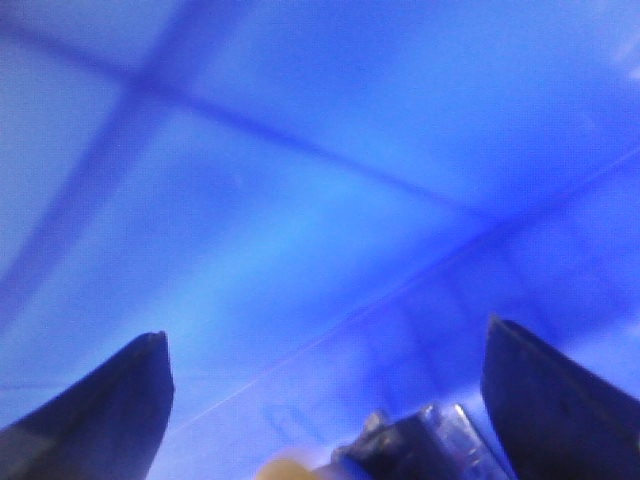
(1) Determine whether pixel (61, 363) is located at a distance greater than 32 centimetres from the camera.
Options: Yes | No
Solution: No
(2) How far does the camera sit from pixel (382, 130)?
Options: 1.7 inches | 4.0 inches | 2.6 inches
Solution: 4.0 inches
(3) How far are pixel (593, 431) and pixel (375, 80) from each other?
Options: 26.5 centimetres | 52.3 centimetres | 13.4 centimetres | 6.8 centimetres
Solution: 6.8 centimetres
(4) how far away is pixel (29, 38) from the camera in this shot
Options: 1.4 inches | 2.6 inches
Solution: 2.6 inches
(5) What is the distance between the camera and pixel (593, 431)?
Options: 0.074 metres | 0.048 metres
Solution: 0.074 metres
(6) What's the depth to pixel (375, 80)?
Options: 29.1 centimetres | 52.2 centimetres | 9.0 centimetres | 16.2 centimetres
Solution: 9.0 centimetres
